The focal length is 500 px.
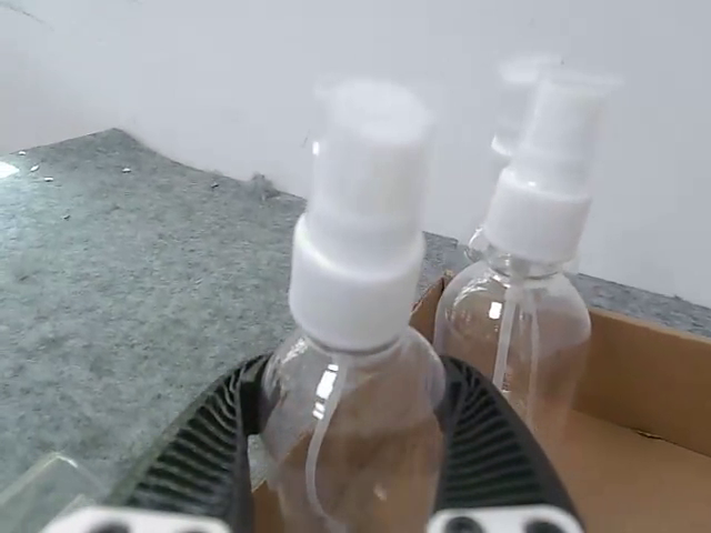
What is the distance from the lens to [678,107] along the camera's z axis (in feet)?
0.935

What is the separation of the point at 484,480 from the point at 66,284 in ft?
0.991

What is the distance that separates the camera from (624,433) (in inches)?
8.88

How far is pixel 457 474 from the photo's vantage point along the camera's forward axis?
0.090m

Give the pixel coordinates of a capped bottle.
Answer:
(358, 279)

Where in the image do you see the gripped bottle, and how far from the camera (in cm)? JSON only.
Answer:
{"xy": [356, 443], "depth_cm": 10.5}

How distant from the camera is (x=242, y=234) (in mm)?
382

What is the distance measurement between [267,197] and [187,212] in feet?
0.234

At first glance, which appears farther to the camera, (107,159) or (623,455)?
(107,159)

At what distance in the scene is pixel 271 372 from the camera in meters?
0.114

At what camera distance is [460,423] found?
10.2cm

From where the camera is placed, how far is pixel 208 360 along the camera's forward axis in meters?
0.256

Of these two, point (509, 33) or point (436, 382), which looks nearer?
point (436, 382)

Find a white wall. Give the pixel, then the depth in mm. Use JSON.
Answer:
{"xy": [199, 67], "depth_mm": 452}

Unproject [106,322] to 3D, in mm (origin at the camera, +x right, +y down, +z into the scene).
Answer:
(-144, 31, 279)

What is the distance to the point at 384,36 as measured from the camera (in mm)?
356

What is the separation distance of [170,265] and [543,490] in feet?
0.995

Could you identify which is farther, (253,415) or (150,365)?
(150,365)

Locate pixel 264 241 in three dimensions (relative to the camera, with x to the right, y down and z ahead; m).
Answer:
(-0.076, -0.020, 0.377)

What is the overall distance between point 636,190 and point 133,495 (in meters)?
0.323
